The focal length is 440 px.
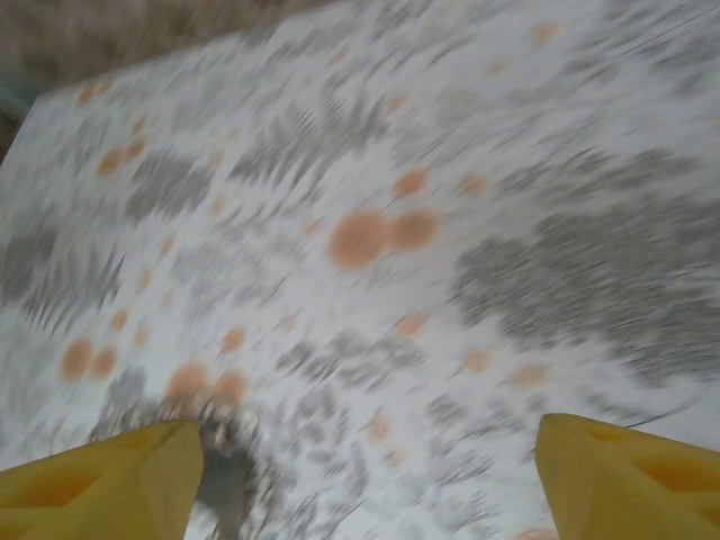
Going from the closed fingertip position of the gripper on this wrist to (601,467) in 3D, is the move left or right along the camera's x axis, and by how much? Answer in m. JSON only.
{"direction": "right", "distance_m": 0.036}

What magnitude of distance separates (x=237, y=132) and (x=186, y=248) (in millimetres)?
126

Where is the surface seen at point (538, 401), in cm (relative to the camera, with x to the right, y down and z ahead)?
(9.1, 6.9, 22.8)

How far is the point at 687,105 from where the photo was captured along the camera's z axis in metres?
0.25

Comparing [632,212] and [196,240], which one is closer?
[632,212]

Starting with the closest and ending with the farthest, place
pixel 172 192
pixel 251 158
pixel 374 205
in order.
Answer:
pixel 374 205 < pixel 251 158 < pixel 172 192

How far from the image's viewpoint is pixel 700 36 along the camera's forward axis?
0.876 ft

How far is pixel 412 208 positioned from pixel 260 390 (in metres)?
0.17

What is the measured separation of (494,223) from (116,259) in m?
0.36

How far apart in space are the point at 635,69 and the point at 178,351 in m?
0.38

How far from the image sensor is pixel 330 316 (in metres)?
0.30

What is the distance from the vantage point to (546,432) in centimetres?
8.8

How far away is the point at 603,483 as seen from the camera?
2.66 inches

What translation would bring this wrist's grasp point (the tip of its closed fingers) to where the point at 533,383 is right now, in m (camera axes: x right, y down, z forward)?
(0.089, 0.025, 0.139)

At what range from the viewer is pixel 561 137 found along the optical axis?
0.28 meters

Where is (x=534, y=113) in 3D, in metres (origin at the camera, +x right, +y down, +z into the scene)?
(0.116, -0.106, 0.296)

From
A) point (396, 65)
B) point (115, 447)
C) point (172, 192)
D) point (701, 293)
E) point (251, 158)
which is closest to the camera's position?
point (115, 447)

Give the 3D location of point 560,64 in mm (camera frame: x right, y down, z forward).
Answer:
(137, -142, 301)

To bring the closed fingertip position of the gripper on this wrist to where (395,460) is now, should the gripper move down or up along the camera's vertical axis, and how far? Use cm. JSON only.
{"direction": "down", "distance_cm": 7.2}

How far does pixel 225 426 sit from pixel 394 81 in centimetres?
29.8

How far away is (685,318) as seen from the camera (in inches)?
8.44

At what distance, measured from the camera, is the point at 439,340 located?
0.865ft

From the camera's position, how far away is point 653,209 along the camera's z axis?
0.788 ft

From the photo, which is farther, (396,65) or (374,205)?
(396,65)

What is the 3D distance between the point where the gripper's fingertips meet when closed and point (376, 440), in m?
0.17

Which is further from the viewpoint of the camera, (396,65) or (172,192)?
(172,192)

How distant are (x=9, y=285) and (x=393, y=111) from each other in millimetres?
482
